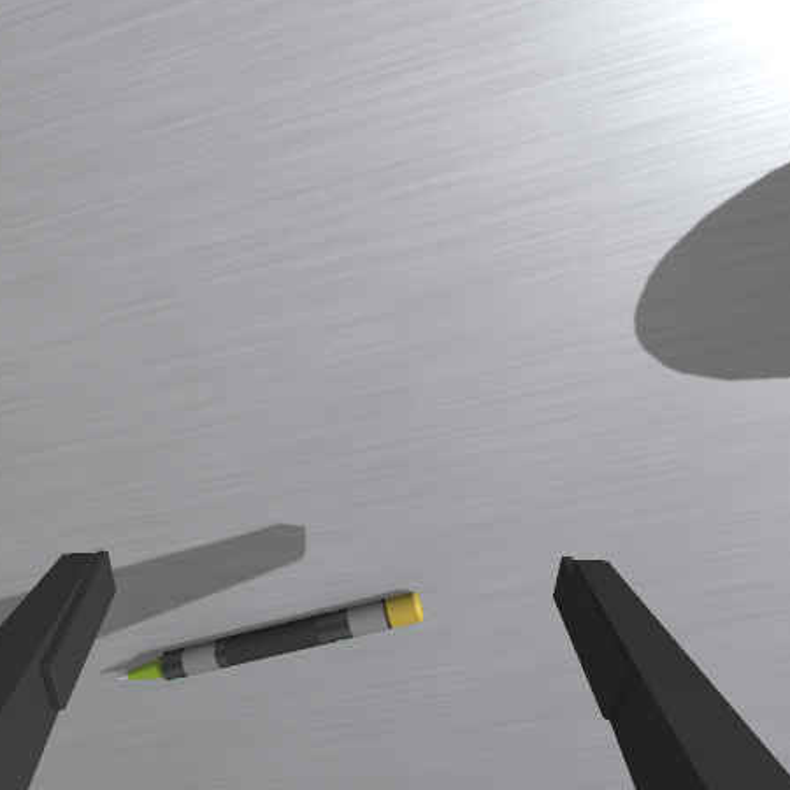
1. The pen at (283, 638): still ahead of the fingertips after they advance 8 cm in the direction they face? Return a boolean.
false
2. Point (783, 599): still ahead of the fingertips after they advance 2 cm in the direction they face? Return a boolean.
true
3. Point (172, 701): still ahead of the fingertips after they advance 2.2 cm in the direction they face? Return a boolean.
true
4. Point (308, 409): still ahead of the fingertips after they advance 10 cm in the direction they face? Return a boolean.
false
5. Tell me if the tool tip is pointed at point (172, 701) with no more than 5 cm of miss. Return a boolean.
false
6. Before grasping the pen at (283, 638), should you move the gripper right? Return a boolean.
false
